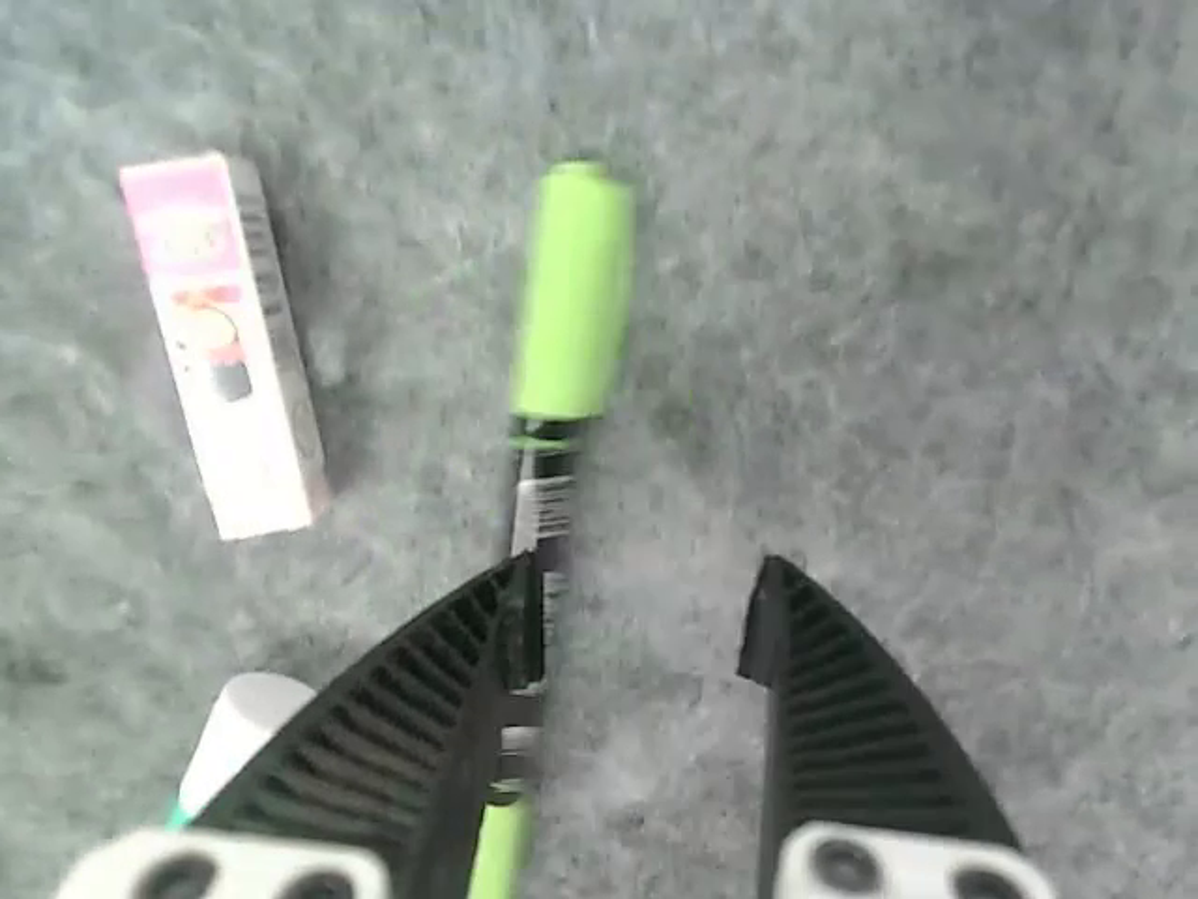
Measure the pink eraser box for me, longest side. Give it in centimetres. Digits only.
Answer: 6.3
